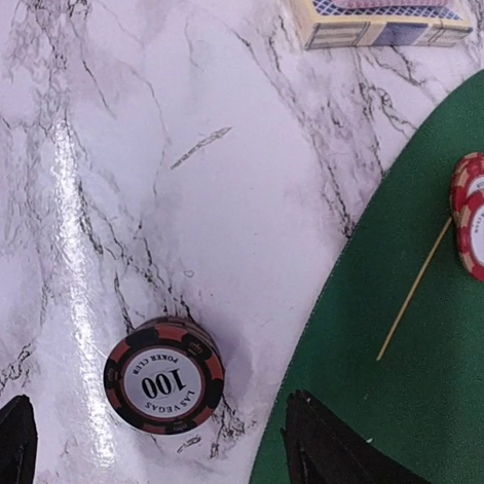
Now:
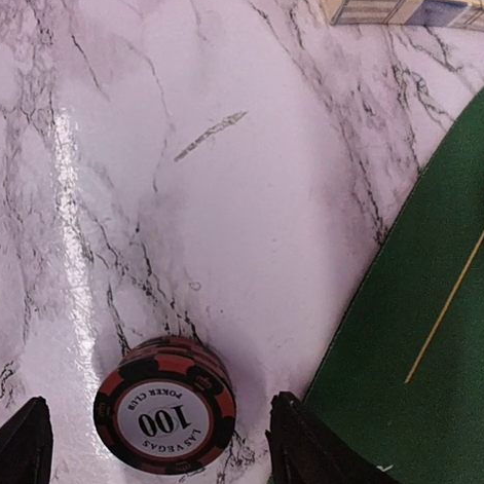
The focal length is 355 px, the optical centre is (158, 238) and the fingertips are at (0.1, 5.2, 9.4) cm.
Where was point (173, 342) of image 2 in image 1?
[170, 320]
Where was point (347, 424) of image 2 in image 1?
[327, 397]
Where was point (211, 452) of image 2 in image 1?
[203, 412]
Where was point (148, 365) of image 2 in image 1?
[150, 334]
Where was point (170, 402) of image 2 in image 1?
[168, 367]
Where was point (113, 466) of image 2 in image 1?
[118, 432]
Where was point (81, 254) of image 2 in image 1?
[92, 247]
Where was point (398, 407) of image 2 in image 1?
[373, 382]
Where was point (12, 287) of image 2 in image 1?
[32, 277]
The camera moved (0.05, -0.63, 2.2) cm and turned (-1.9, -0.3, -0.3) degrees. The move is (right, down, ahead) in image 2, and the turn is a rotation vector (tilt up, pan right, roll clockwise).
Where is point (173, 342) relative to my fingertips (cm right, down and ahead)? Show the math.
Same point in image 1: (170, 320)
Lens distortion: small
Without the rotation = (170, 320) rotated by (1.9, 0.3, 0.3) degrees = (171, 308)
Shift in y = 308 - 342 = -34 px
Pixels from centre = 308 - 238 = 70 px
Depth = (focal length * move down - pixels from centre * move ahead) / shift = (355 * (-0.63) - 70 * 2.2) / (-34) = (-223.65 - 154) / (-34) = -377.65 / (-34) = 11.1 cm
Right of the camera: about 0.5 cm
Down from the camera: about 3.4 cm
Offset = (right, down, depth) - fingertips = (0.5, 3.4, 11.1) - (0.1, 5.2, 9.4) = (0.4, -1.8, 1.7) cm
Is that point where the fingertips would close? no
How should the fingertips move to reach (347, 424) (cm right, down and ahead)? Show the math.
Same point in image 1: (327, 397)
Lens distortion: too large to triangulate
Estimated depth: about 10.5 cm
Right of the camera: about 7.0 cm
Down from the camera: about 6.9 cm
Offset = (right, down, depth) - fingertips = (7.0, 6.9, 10.5) - (0.1, 5.2, 9.4) = (6.9, 1.7, 1.1) cm
Is that point where the fingertips would close? no
